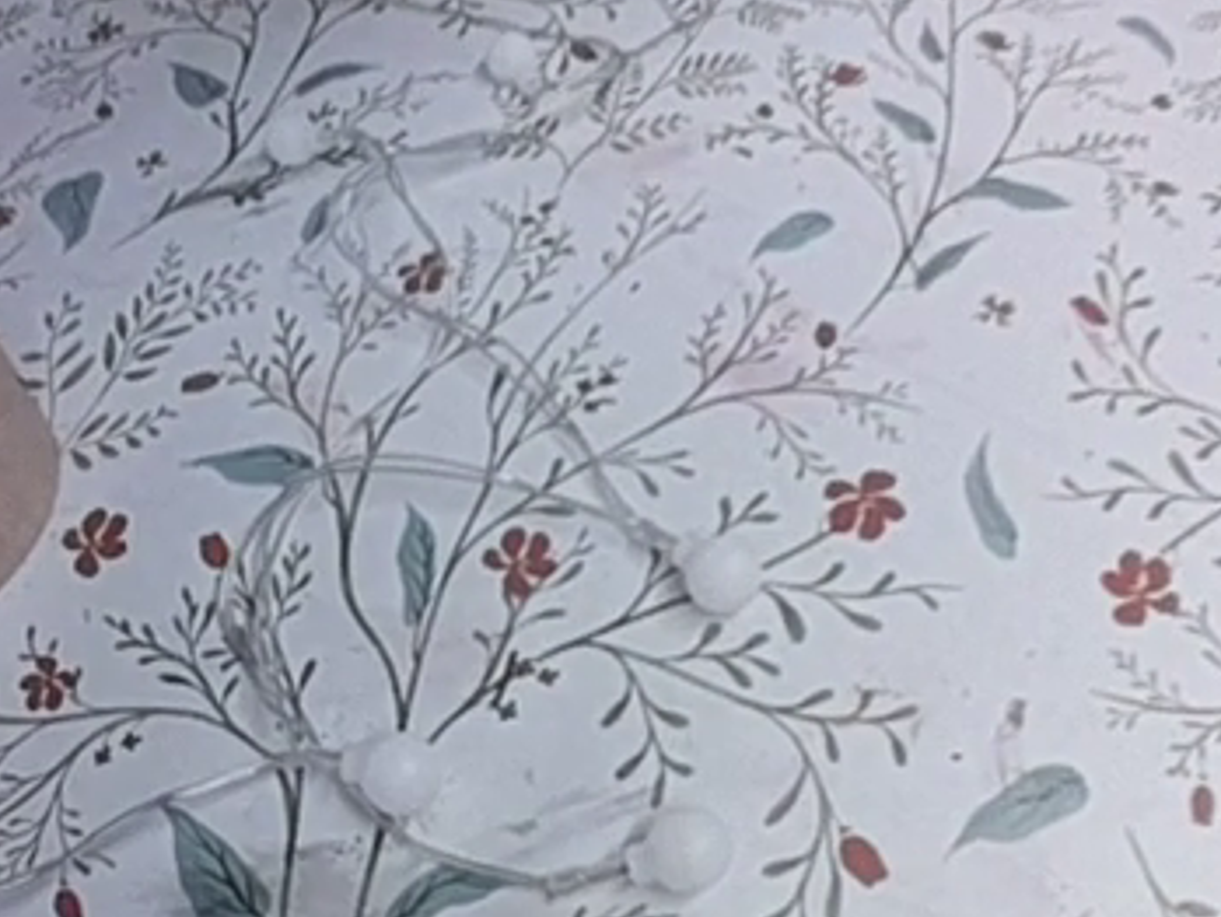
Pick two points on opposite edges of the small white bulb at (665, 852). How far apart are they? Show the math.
Real size ≈ 1.8 cm
Edges: (627, 852), (729, 852)
Size in the image = 729 - 627 = 102 px
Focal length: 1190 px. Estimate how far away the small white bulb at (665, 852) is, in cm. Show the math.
Distance = focal length × real size / size in the image = 1190 × 1.8 / 102 = 21.0 cm
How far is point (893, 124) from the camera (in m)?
0.323
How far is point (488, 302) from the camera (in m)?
0.290
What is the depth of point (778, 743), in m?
0.217
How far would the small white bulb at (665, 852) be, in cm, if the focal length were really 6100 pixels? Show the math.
Distance = focal length × real size / size in the image = 6100 × 1.8 / 102 = 107.6 cm
